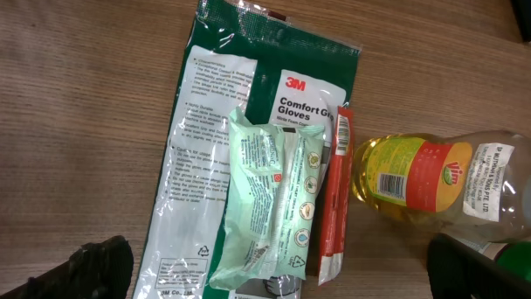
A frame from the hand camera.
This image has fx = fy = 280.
Which is nearer the gripper, the slim red packet or the pale green wipes pack near (x=276, y=151)? -> The pale green wipes pack.
